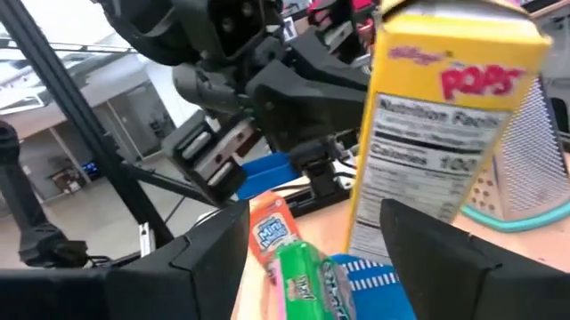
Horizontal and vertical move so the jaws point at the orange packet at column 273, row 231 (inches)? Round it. Left: 1 inch; down: 7 inches
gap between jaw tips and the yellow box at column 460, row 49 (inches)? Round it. 3 inches
